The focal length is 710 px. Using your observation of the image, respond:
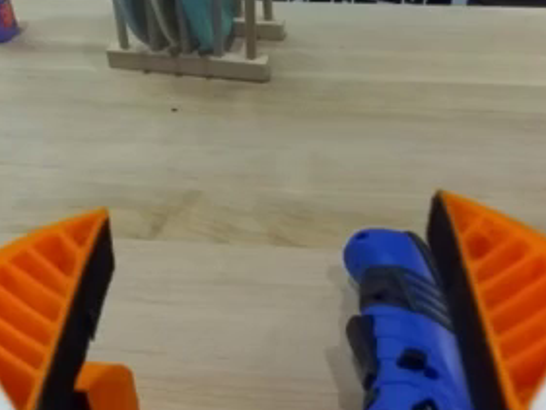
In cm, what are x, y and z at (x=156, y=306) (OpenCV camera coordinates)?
(-6.1, 5.2, 37.2)

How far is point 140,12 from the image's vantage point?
512 mm

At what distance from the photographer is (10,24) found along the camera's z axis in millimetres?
586

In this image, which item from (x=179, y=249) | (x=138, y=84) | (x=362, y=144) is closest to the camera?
(x=179, y=249)

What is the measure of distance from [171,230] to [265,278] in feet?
0.219

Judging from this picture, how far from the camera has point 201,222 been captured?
0.419 metres

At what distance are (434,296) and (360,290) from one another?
3.6 centimetres

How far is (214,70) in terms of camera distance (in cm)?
53.7

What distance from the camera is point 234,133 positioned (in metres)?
0.488

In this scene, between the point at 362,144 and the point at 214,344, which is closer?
the point at 214,344

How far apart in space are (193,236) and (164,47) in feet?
0.642

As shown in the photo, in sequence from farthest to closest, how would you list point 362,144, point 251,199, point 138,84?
point 138,84, point 362,144, point 251,199

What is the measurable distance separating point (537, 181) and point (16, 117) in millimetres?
356

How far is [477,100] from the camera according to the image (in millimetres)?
522

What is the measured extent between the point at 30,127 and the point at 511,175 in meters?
0.325

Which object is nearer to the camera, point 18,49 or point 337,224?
point 337,224

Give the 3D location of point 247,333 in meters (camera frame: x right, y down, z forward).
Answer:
(-0.013, 0.064, 0.359)

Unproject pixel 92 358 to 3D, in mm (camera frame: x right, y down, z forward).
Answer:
(-88, 74, 346)

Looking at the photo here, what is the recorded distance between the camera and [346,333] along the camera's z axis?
33.1 cm

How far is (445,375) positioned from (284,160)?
0.679 feet

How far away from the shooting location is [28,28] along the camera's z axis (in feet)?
1.984

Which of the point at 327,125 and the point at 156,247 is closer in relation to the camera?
the point at 156,247

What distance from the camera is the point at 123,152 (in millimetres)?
470
